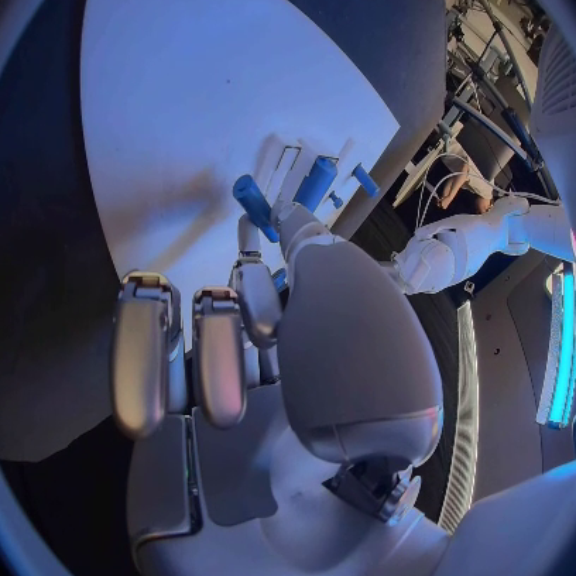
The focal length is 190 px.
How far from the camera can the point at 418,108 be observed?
0.241 meters

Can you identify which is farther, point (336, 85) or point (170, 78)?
point (336, 85)

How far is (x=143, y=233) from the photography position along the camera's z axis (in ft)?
0.315

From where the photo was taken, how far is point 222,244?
0.171 m

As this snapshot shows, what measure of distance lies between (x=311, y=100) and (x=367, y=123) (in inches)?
4.44

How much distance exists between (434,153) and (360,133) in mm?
1474

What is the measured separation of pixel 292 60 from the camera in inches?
2.99

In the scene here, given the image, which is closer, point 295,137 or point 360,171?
point 295,137

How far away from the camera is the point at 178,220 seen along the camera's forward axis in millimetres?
112

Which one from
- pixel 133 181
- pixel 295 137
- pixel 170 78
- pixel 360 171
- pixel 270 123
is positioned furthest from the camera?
pixel 360 171

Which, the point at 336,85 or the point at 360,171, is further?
the point at 360,171

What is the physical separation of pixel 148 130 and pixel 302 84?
0.094 metres

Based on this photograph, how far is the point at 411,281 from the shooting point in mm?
311

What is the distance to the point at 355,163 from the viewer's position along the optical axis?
0.751 ft

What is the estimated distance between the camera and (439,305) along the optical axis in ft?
5.851

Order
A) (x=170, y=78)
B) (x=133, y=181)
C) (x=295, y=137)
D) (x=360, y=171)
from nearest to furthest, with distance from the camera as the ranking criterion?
(x=170, y=78)
(x=133, y=181)
(x=295, y=137)
(x=360, y=171)

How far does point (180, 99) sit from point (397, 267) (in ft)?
1.259

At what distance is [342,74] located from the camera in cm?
10.3

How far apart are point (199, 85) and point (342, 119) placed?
0.137 m

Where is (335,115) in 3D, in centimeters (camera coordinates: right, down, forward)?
(4.2, -12.0, 13.5)

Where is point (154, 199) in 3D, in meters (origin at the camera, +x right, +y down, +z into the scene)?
(-0.075, -0.039, 0.087)

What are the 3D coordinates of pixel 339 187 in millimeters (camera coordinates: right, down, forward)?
(73, -114, 248)

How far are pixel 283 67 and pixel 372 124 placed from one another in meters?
0.164
